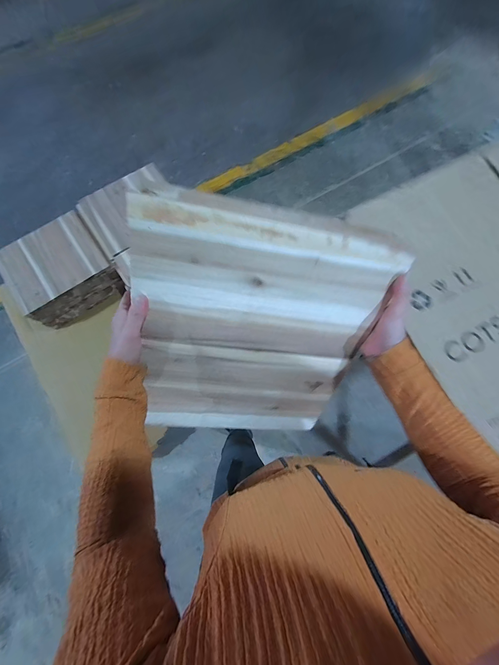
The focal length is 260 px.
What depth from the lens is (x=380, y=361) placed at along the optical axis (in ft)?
1.243

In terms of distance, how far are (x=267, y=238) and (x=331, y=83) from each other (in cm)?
222.7

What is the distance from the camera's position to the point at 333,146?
5.492 feet

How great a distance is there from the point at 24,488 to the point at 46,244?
1.084 metres

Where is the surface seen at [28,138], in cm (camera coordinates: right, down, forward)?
(-133.2, -116.9, 158.0)

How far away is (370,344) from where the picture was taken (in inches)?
15.82

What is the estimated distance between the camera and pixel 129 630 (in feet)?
0.590

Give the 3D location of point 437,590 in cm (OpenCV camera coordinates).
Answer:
(11.8, 16.3, 16.5)

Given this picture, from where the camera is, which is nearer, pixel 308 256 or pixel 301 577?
pixel 301 577

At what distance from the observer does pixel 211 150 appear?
1.704 metres

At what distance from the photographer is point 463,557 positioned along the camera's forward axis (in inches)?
7.19

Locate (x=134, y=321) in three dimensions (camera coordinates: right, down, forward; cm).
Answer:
(-14.5, -1.4, 33.0)

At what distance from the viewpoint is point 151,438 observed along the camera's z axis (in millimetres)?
1121

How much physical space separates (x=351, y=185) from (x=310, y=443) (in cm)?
149.4

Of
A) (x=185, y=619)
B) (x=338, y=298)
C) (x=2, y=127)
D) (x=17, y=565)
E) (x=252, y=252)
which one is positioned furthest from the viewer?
(x=2, y=127)

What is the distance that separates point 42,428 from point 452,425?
161.6cm

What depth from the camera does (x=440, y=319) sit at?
0.557m

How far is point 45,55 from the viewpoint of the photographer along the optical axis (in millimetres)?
1605

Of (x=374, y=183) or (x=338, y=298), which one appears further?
(x=374, y=183)

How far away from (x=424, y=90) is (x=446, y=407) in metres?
2.351

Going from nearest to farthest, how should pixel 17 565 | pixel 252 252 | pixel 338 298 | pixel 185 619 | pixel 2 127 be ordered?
pixel 185 619 → pixel 252 252 → pixel 338 298 → pixel 17 565 → pixel 2 127

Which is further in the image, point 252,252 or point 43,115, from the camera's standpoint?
point 43,115
